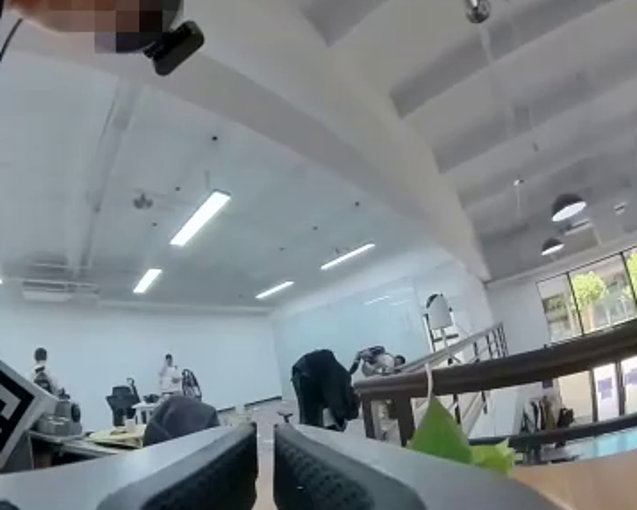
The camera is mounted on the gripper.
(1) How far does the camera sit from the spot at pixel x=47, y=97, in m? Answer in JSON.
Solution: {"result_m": 1.409}
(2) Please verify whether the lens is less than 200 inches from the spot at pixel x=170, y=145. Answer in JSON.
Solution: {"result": true}
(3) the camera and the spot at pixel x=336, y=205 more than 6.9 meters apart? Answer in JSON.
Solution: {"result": false}
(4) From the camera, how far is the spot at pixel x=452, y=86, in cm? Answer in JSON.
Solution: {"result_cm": 278.1}
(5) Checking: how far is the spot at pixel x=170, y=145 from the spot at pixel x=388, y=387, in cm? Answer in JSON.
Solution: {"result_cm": 305.3}
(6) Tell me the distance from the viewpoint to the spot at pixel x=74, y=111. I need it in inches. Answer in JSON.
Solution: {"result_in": 65.3}
